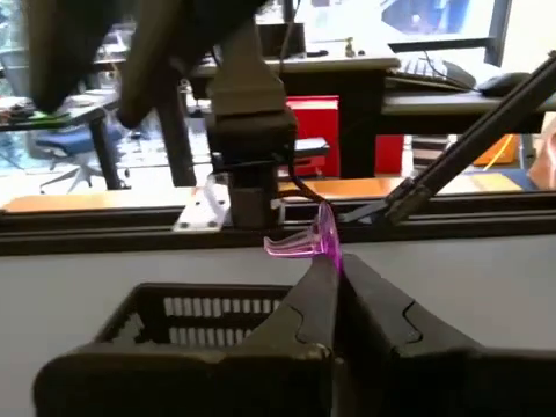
* **farthest of the spot at pixel <177, 79> and the black bin at <209, 312>:** black bin at <209, 312>
* **farthest of the spot at pixel <314, 278> and the spot at pixel <494, 196>:** spot at pixel <494, 196>
* **farthest of the spot at pixel <482, 196> and the spot at pixel <531, 378>:** spot at pixel <482, 196>
* **farthest of the spot at pixel <162, 331> and the spot at pixel <56, 176>:** spot at pixel <56, 176>
